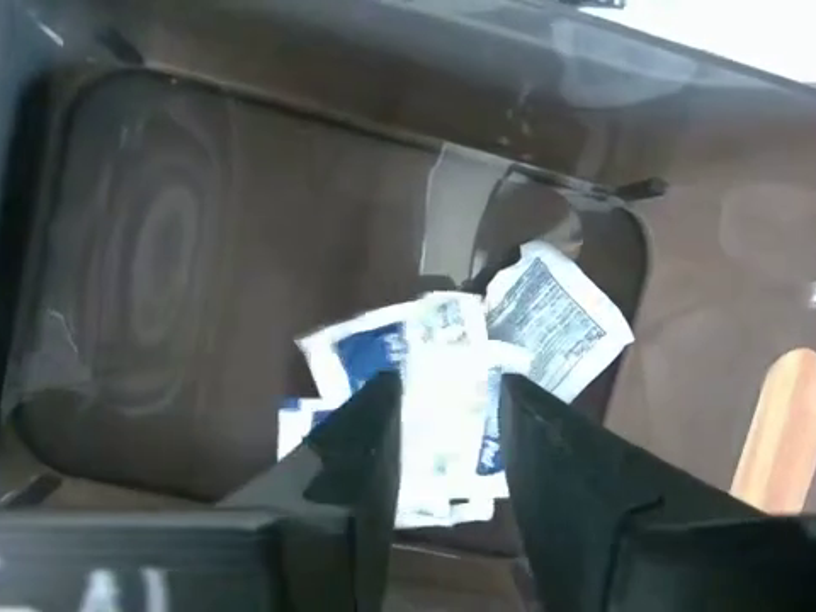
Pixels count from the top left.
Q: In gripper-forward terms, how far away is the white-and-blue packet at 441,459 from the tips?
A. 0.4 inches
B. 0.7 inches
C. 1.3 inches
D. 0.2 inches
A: C. 1.3 inches
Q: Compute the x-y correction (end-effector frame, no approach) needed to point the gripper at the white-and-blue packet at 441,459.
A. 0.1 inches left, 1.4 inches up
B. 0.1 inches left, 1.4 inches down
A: B. 0.1 inches left, 1.4 inches down
